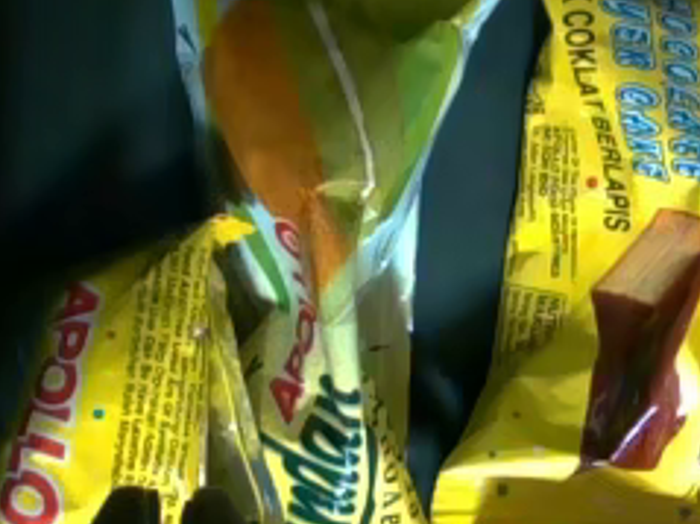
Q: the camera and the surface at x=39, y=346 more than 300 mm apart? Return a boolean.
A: false
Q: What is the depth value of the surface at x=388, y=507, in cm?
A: About 15.8 cm.
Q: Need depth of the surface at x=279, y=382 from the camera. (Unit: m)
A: Depth: 0.150 m.
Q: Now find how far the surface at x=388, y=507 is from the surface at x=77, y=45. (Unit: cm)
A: I get 9.5 cm.
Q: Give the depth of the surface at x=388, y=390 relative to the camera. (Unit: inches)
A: 6.5 in, roughly.
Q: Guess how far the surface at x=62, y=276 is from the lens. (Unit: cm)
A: Close to 14.5 cm.
